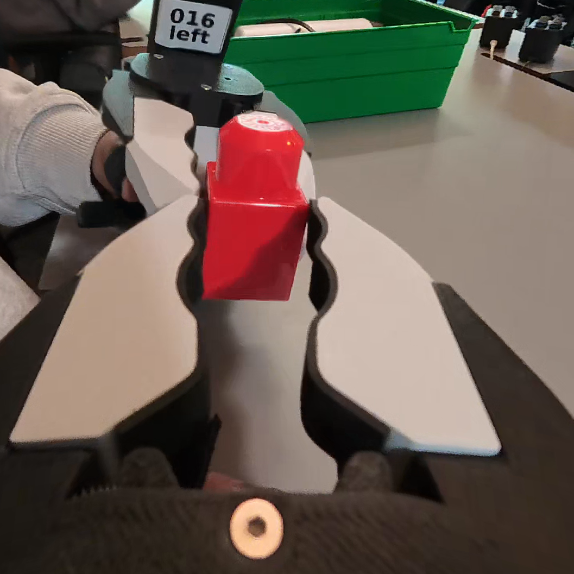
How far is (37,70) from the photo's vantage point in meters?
0.887

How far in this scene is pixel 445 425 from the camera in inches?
2.84

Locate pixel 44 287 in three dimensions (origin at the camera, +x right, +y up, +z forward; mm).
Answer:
(-164, 2, 288)

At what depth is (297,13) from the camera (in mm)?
576

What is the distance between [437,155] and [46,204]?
0.364m

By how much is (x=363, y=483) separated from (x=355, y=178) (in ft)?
1.192

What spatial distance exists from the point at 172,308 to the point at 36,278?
118.3cm

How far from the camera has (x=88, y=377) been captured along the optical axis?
0.073m

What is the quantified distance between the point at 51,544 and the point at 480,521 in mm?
52

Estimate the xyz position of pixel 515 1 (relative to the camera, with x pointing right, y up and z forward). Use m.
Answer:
(1.141, 1.437, 2.077)

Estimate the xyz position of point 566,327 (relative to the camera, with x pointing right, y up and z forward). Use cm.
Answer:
(16.5, -2.0, 27.8)

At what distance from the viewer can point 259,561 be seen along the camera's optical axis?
0.053 metres

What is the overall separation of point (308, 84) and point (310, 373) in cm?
43.6

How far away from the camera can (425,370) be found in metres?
0.080

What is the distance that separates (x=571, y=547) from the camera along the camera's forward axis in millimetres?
61

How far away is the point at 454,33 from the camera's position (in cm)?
44.9

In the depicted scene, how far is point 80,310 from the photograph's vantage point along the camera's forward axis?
0.277ft
